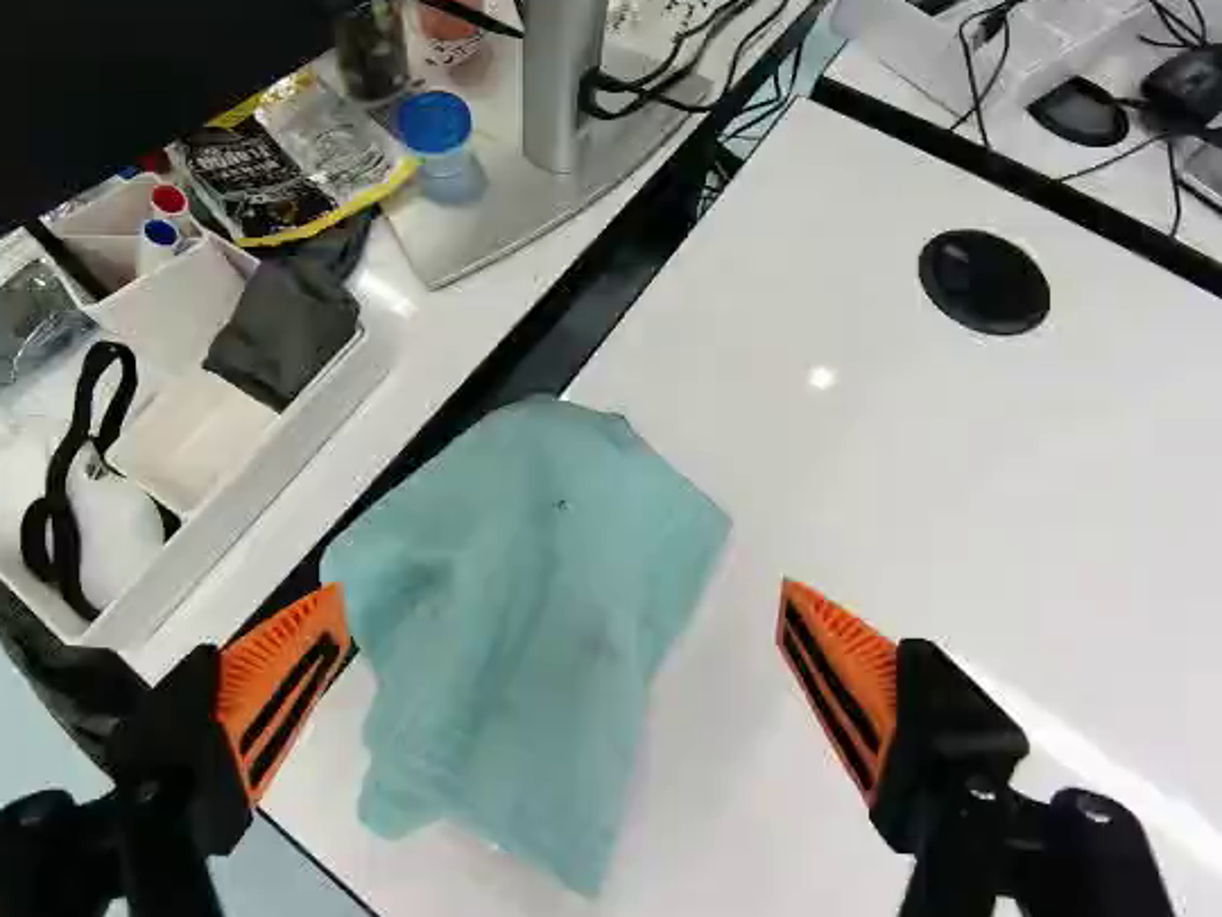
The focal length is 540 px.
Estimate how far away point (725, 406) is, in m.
0.318
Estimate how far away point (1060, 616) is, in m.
0.273
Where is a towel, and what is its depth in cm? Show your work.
Position in the image: (530, 616)
Endpoints: (424, 824), (578, 404)
Size in the image = √((578 - 424)² + (824 - 404)²) = 447 px
True size ≈ 19.8 cm
Distance from the camera = focal length · true size / size in the image = 540 · 19.8 / 447 = 23.9 cm
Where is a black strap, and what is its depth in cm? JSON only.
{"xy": [48, 526], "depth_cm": 32.5}
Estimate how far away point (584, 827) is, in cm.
21.7
